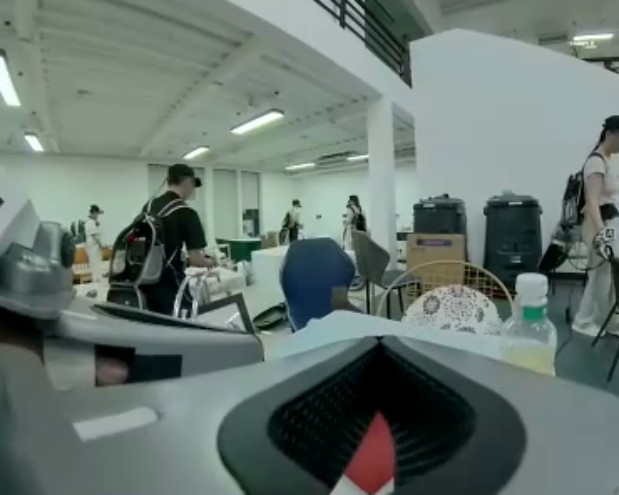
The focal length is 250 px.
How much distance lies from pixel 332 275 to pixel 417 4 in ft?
16.368

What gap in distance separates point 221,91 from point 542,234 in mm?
4284

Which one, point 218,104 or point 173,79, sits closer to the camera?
point 173,79

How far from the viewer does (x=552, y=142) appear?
1795 millimetres

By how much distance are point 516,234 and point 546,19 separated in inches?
220.20

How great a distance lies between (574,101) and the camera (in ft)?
4.949

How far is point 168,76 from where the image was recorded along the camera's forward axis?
252.5 centimetres

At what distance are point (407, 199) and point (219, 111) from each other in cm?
381.7

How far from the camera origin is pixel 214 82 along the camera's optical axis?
2.425 m

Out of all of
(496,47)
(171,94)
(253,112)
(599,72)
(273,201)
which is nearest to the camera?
(599,72)

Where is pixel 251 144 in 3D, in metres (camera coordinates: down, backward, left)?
(-1.983, -4.893, 1.204)

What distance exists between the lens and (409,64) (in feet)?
10.386

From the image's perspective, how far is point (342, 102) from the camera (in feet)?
11.205

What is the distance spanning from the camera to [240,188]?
574.6 centimetres

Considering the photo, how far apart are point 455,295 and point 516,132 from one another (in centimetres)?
258.1

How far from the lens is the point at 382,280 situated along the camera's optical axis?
1752 millimetres

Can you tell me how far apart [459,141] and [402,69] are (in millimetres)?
1616

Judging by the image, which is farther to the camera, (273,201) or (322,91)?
(273,201)

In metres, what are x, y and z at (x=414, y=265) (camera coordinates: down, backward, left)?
(0.195, -2.405, -1.037)

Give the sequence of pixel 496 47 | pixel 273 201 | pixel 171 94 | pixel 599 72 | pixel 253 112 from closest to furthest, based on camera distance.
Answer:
1. pixel 599 72
2. pixel 496 47
3. pixel 171 94
4. pixel 253 112
5. pixel 273 201

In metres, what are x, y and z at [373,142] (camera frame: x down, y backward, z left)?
(-1.220, -2.721, -0.708)

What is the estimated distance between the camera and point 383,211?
271.0 cm

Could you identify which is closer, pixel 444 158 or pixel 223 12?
pixel 223 12
